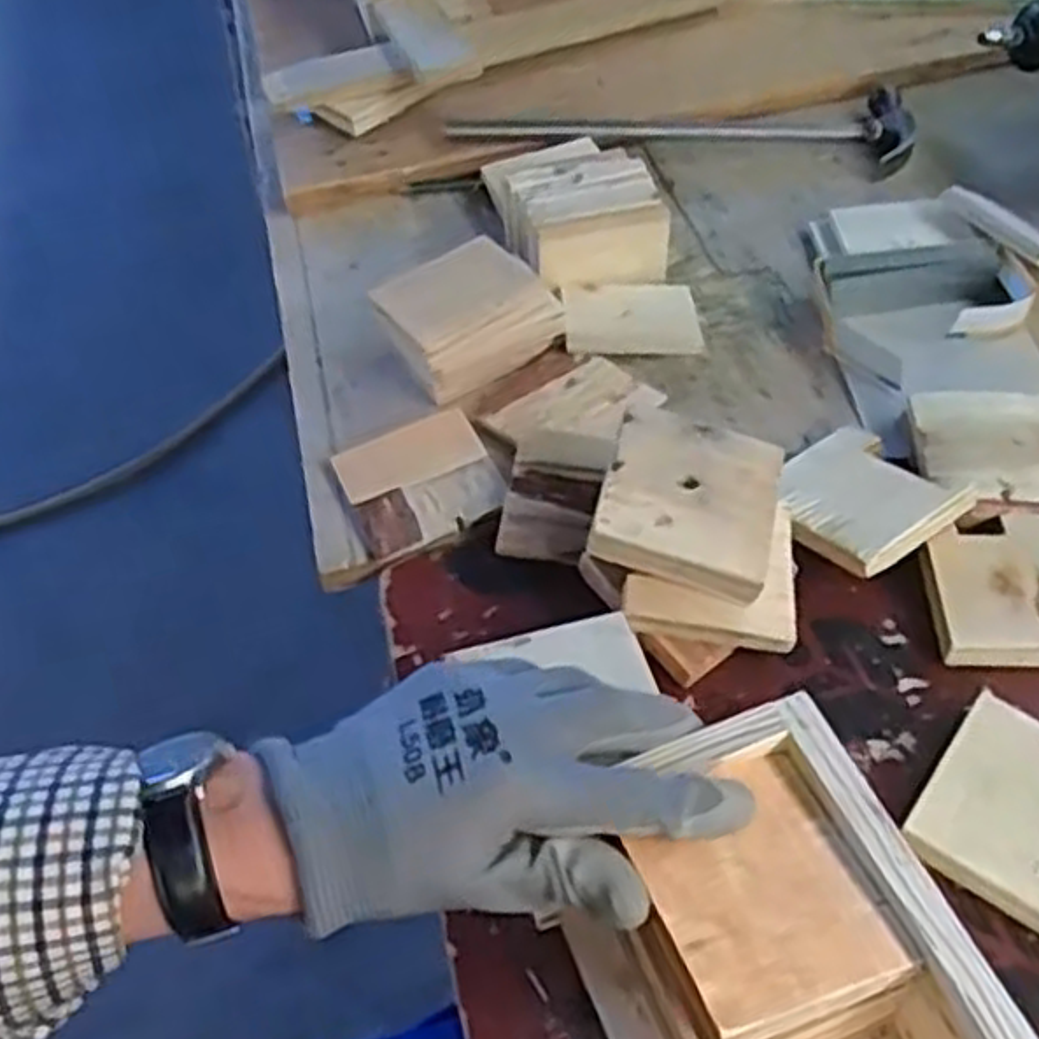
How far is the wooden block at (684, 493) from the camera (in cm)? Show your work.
Edge pixels: (602, 482), (774, 529)
Real size: about 9.1 cm
Size in pixels = sqrt((774 - 602)^2 + (529 - 482)^2) = 178 px
Focal length: about 1080 px
Distance from the camera = focal length * real size / size in pixels = 1080 * 9.1 / 178 = 55.2 cm
